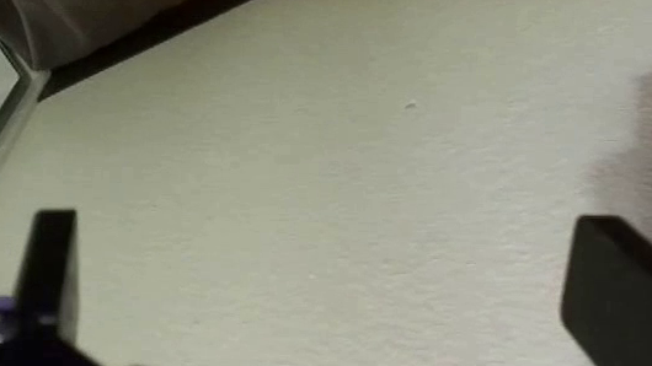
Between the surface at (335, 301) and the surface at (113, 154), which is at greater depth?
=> surface at (113, 154)
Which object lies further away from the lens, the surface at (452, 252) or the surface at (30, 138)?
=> surface at (30, 138)
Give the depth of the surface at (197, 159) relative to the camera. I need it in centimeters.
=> 99.5
